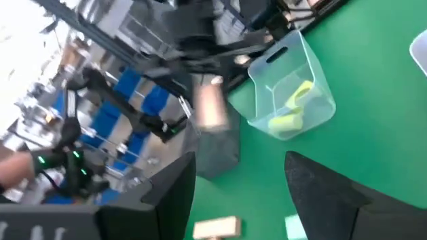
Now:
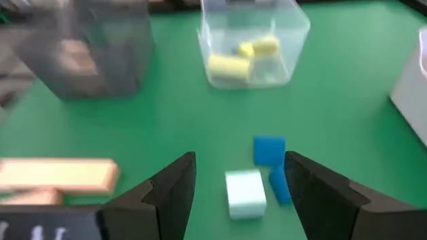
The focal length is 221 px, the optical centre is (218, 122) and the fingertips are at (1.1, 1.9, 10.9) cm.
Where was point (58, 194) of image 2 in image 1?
[219, 239]
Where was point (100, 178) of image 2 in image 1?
[232, 227]
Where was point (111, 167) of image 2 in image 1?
[236, 220]
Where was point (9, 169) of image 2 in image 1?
[198, 228]
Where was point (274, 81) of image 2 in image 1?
[323, 117]
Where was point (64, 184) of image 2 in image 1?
[219, 233]
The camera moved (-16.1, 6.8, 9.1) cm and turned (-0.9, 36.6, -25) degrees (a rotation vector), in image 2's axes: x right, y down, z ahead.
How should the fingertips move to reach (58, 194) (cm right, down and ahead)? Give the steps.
Match in image 1: (219, 239)
Lens distortion: small
Corrected for the turn = (219, 239) rotated by (0.9, -36.6, 25) degrees = (-14, 222)
Parallax in x = -14 − 58 = -72 px
Pixels from centre = -14 − 218 = -232 px
Depth = (focal length × move right − pixels from centre × move ahead) ÷ parallax = (221 × (-16.1) − (-232) × 9.1) ÷ (-72) = (-3558.1 − (-2111.2)) ÷ (-72) = -1446.9 ÷ (-72) = 20.1 cm
Right of the camera ≈ -14.8 cm
Down from the camera ≈ 6.7 cm
From the fingertips = (right, down, depth) − fingertips = (-14.8, 6.7, 20.1) − (1.1, 1.9, 10.9) = (-15.9, 4.8, 9.2) cm
Between the fingers? no
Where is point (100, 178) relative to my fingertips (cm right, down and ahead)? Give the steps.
Match in image 1: (232, 227)
Lens distortion: small
Corrected for the turn = (232, 227) rotated by (0.9, -36.6, 25) degrees = (16, 209)
Parallax in x = 16 − 100 = -84 px
Pixels from centre = 16 − 218 = -202 px
Depth = (focal length × move right − pixels from centre × move ahead) ÷ parallax = (221 × (-16.1) − (-202) × 9.1) ÷ (-84) = (-3558.1 − (-1838.2)) ÷ (-84) = -1719.9 ÷ (-84) = 20.5 cm
Right of the camera ≈ -11.1 cm
Down from the camera ≈ 5.3 cm
From the fingertips = (right, down, depth) − fingertips = (-11.1, 5.3, 20.5) − (1.1, 1.9, 10.9) = (-12.2, 3.4, 9.6) cm
Between the fingers? no
